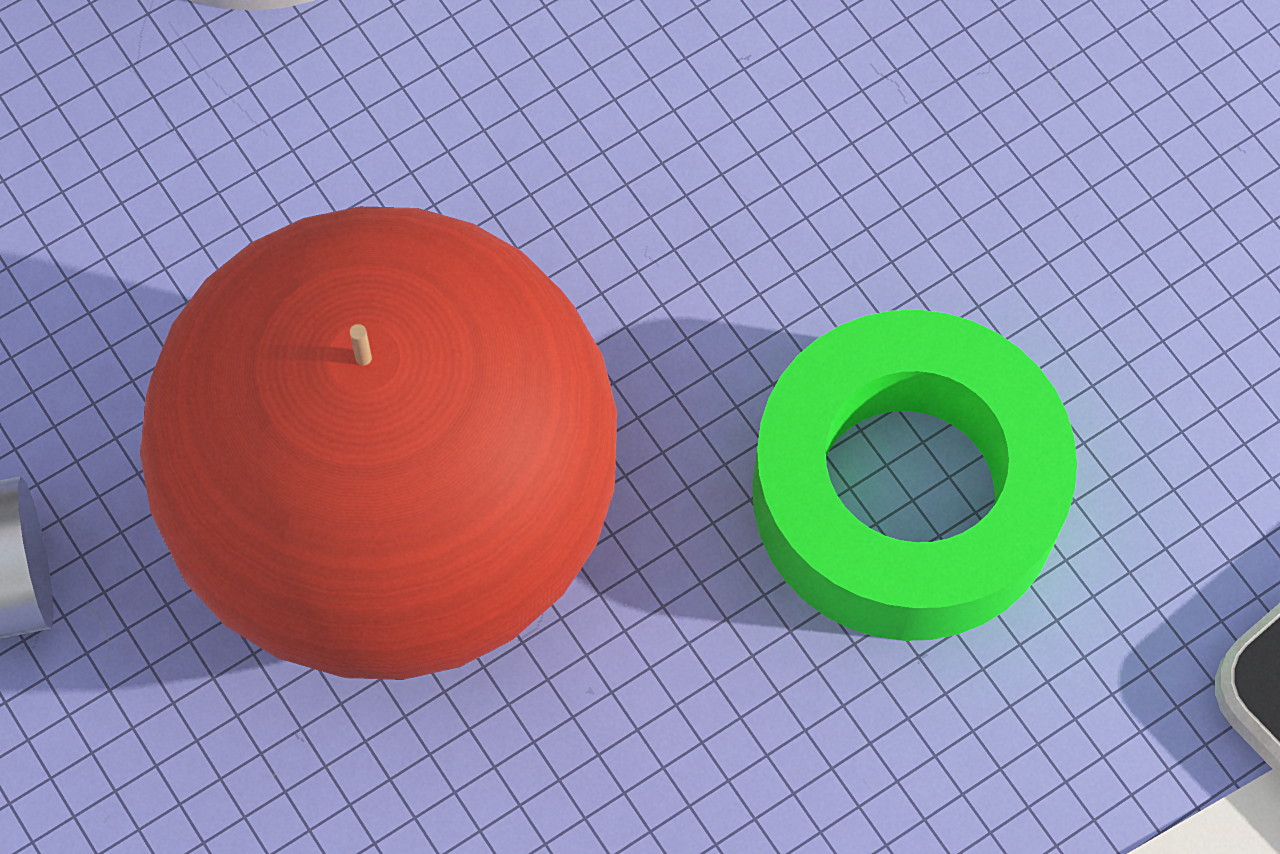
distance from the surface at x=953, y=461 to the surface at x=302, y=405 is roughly 5.2 in
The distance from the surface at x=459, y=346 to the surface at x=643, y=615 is 3.1 in.
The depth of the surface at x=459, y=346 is 17.0 in.
